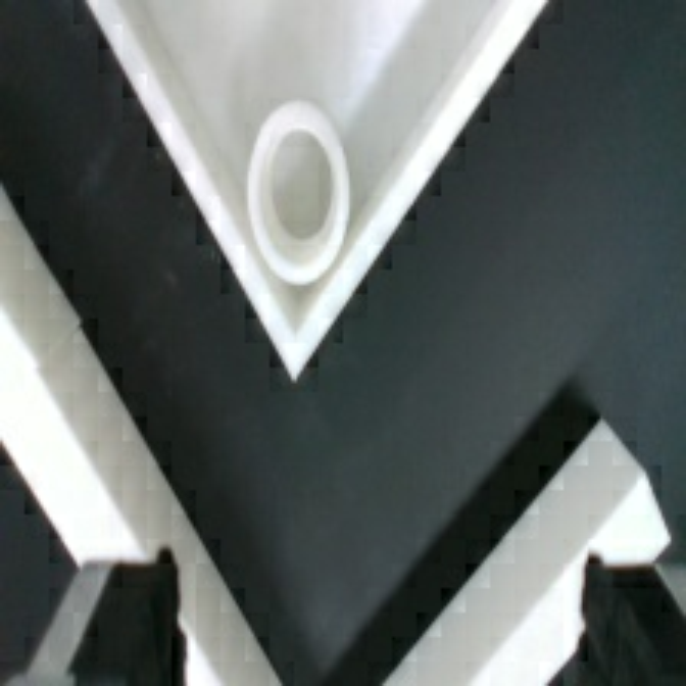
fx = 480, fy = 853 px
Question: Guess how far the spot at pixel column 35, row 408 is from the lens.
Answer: 16.1 cm

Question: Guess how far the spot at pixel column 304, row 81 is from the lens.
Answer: 17.4 cm

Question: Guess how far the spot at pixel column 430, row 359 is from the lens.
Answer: 19.4 cm

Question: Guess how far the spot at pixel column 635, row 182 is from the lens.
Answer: 18.6 cm

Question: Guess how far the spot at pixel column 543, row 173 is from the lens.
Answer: 18.4 cm

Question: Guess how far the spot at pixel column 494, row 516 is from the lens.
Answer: 20.6 cm

